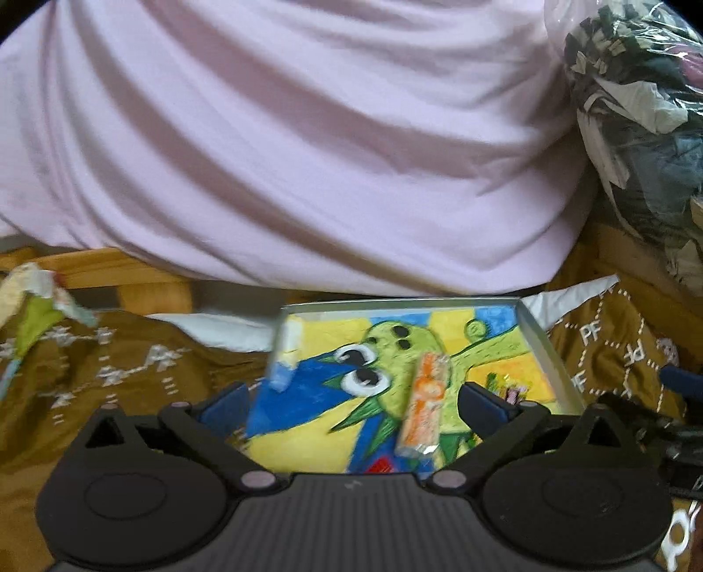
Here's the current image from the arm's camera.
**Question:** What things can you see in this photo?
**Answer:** There is a black gripper, a colourful tray with an orange-and-white wrapped bar on it, a pale pink sheet, brown patterned cloth, some wood and a stuffed clear plastic bag.

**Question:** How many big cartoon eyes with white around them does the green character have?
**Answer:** The green character has two big cartoon eyes.

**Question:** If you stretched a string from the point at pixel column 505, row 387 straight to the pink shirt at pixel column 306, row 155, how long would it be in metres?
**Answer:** Approx. 0.386 metres

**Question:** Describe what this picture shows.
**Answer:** A black gripper reaches toward a tray painted with a green cartoon character, set among brown patterned cloth with a pale pink sheet hanging behind it.

